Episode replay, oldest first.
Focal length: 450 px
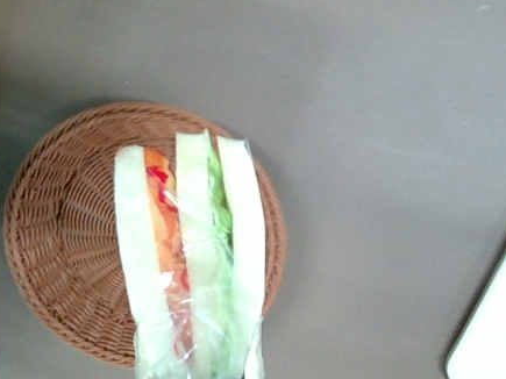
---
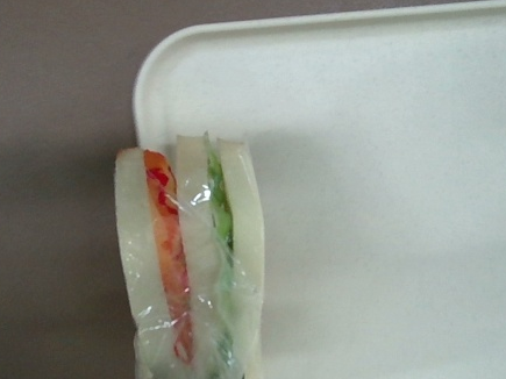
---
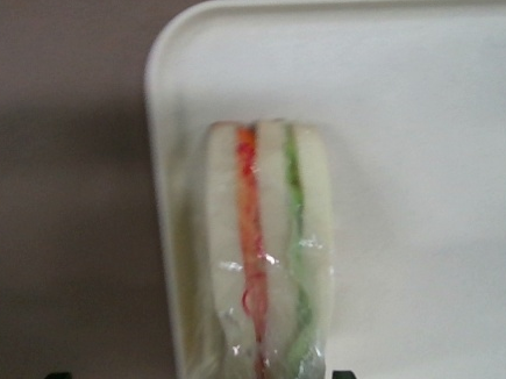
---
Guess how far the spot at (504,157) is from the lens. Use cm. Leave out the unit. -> 21.8
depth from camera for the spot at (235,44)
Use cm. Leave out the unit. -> 20.7
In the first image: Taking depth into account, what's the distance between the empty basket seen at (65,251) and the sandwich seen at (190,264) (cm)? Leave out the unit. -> 42.0
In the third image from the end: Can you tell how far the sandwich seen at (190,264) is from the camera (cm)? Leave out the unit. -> 13.5
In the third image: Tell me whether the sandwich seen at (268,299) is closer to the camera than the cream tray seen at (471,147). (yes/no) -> yes
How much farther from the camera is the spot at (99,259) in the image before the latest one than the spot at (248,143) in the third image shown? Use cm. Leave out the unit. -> 7.7
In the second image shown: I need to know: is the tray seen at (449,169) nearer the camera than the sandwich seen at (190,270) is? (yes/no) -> no
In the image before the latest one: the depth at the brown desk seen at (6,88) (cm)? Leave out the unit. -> 22.1
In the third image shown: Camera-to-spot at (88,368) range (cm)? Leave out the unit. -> 24.4
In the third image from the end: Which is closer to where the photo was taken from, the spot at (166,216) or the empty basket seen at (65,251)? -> spot at (166,216)
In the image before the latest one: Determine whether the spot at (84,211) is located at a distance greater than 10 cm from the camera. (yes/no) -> yes
